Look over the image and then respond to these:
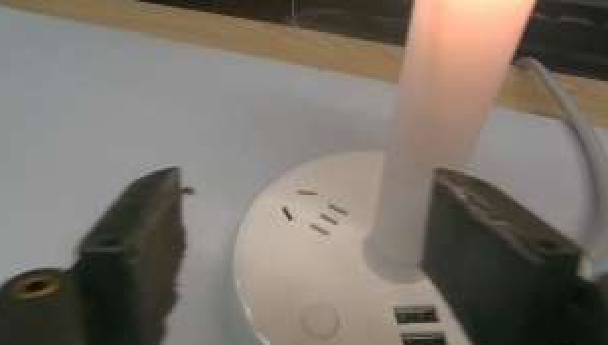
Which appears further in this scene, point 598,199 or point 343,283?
point 598,199

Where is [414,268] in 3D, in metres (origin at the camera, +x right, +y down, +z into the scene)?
(0.036, 0.031, 0.147)

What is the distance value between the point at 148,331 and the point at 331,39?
1.106 feet

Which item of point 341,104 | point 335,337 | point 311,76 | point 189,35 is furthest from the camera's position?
point 189,35

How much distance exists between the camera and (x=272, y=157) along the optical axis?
238 mm

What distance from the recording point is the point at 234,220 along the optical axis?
0.203 meters

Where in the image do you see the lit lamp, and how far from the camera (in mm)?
(398,270), 147 mm

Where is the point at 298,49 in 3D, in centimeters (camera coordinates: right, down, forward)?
(-0.5, -9.7, 35.3)

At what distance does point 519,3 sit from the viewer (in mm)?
92

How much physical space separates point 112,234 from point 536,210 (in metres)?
0.206

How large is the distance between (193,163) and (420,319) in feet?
0.463

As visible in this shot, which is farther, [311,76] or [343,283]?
[311,76]

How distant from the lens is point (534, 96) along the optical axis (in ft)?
0.984

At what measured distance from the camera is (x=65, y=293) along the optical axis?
6.3 cm

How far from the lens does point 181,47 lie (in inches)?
12.78

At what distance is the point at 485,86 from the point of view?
4.10 inches

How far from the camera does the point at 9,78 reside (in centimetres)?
28.4

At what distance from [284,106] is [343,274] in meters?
0.148
